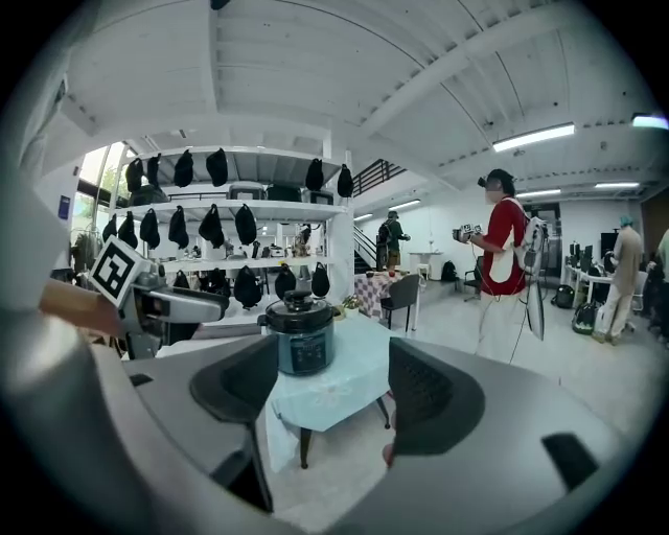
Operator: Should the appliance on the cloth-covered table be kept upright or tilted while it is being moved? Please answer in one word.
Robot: Upright
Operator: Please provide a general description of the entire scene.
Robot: The photo shows a bright indoor workspace with a white ceiling, seen through a wide-angle lens with gripper jaws in the foreground. A dark electric cooker stands on a table covered with a light blue cloth, in front of white shelves hung with black bags. Several people are standing in the background, including one in a red and white top and a dark cap.
Operator: is the cooker @ (304, 335) nearer to camera compared to the point at (415, 214)
Robot: Yes
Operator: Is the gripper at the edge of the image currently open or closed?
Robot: The gripper is open.
Operator: At what distance from the camera does the point at (314, 285) appear (centimeters)?
Robot: 119.5
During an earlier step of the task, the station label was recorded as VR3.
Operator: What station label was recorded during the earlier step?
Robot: The label was VR3.
